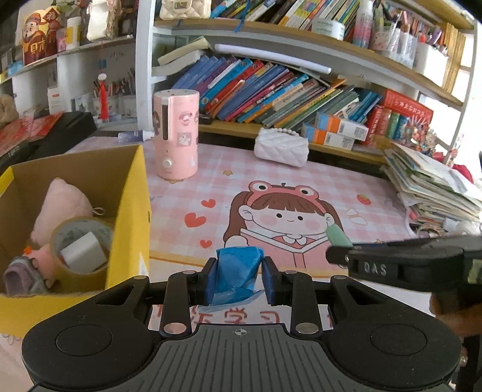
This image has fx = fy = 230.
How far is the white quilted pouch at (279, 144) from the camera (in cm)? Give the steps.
Real size ≈ 12.3 cm
Edge pixels: (255, 139), (308, 151)
Apparent size = √((308 - 255)² + (151 - 139)²) = 54 px
Depth = focal length × real size / apparent size = 230 × 12.3 / 54 = 52.4 cm
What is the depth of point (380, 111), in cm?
52.6
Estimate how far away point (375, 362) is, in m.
0.040
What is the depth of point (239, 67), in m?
0.517
